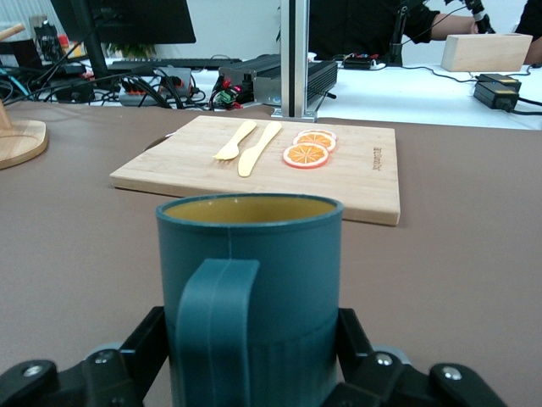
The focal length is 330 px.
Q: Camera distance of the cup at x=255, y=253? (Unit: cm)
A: 10 centimeters
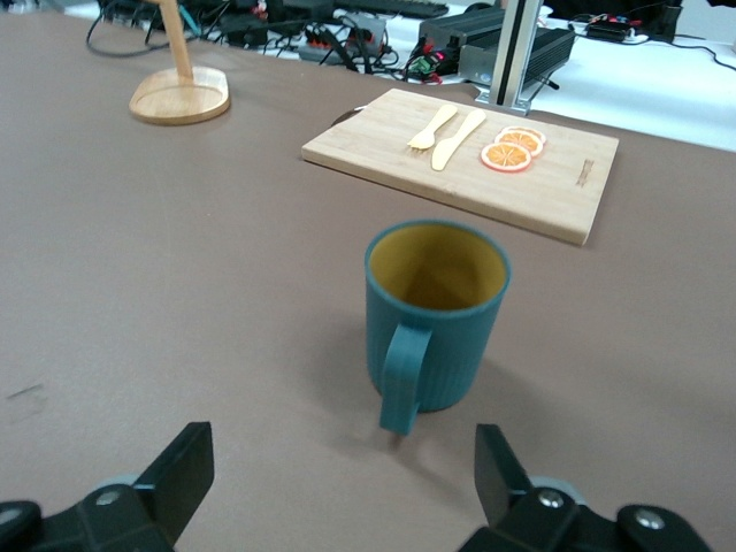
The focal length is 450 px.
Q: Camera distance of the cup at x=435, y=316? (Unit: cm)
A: 23 centimeters
